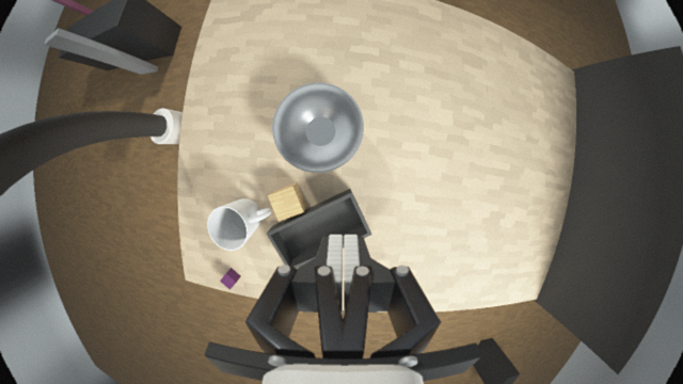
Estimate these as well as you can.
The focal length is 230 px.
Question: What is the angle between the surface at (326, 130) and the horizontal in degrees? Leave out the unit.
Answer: 0

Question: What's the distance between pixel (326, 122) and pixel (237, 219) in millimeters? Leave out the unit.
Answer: 295

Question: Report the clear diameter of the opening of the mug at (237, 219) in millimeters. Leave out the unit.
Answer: 85

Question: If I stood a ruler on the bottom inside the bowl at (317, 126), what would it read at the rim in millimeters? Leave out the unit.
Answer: 84

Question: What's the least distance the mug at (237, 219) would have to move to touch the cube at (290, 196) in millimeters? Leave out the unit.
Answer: 8

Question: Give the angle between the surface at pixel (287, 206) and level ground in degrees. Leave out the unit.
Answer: 0

